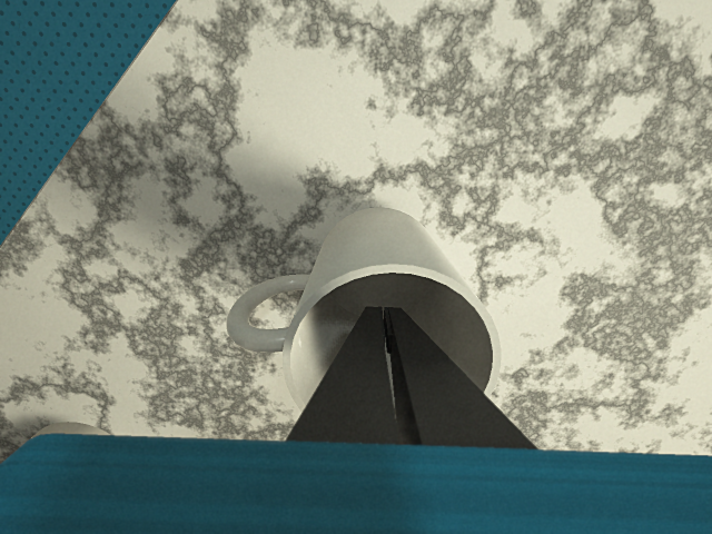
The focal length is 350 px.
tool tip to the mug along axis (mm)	76
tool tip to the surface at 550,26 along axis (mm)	85
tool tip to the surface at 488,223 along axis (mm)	86
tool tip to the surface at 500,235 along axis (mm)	87
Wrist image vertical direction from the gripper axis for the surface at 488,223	up
